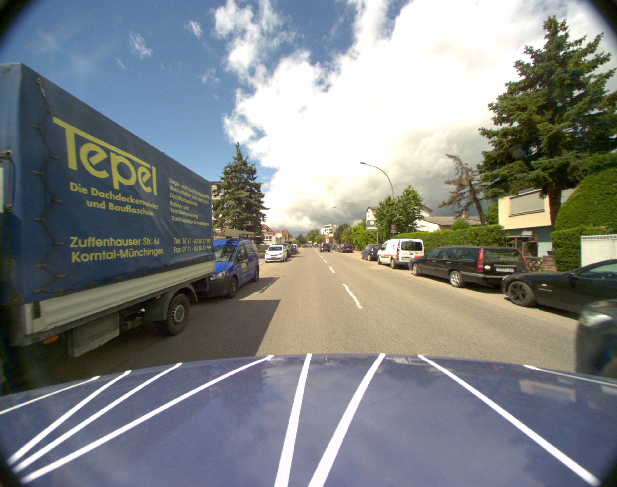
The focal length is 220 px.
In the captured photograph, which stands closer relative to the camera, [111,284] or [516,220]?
[111,284]

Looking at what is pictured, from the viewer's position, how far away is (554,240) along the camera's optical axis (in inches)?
292

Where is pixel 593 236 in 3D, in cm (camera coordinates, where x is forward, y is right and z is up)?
(647, 847, 28)

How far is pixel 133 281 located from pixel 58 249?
0.90 meters

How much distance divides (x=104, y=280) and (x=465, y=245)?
1430 centimetres

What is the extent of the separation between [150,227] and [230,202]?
19970mm

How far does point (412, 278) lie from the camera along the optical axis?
32.7 ft

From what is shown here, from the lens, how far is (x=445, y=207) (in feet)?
48.2

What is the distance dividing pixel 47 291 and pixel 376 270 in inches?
510

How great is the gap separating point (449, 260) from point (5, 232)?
1010 cm

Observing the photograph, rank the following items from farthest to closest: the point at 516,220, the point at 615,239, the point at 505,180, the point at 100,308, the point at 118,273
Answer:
the point at 516,220, the point at 505,180, the point at 615,239, the point at 118,273, the point at 100,308

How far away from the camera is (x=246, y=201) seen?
851 inches

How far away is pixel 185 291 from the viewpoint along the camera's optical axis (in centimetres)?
397

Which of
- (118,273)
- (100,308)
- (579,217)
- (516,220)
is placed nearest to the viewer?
(100,308)

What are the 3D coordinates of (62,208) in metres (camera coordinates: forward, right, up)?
(1.97, -2.26, 0.34)

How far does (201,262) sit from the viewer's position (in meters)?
4.44

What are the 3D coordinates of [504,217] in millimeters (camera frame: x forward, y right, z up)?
(20152, 18104, 2670)

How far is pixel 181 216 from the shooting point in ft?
12.8

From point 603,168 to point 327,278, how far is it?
392 inches

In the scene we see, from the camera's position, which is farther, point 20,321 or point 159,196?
point 159,196

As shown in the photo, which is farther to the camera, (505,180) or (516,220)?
(516,220)

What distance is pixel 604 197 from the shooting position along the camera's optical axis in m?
6.65

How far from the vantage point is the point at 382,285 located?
816 cm
